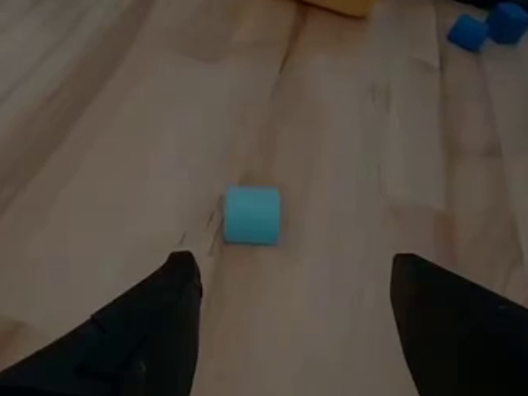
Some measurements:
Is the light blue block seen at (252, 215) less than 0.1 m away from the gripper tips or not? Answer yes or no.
no
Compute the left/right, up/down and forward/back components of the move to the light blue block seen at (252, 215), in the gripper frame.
left 0.012 m, then down 0.053 m, then forward 0.164 m
